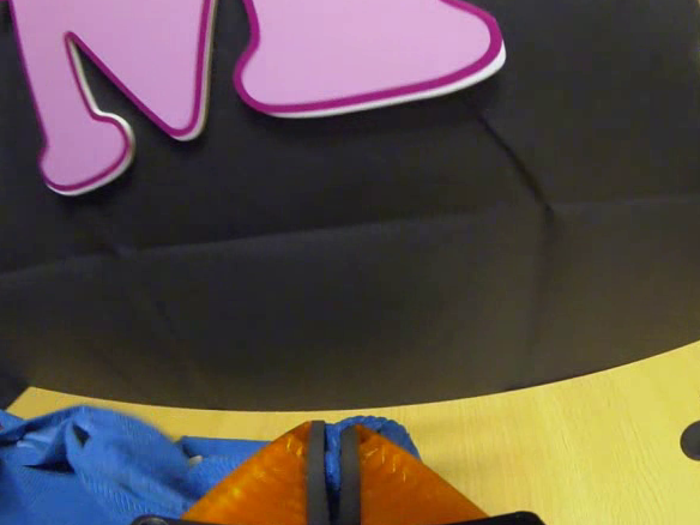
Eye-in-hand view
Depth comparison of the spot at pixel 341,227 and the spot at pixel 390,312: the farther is the spot at pixel 390,312.
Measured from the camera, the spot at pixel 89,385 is 0.428 metres away.
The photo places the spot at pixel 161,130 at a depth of 0.202 metres.
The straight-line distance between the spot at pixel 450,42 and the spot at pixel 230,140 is 0.137 metres.
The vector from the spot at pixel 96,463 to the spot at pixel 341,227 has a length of 0.266 metres.
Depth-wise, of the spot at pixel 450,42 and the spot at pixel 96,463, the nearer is the spot at pixel 450,42.
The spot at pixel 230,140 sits 0.204 metres from the camera.
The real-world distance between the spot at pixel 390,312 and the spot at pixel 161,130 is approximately 0.213 metres.
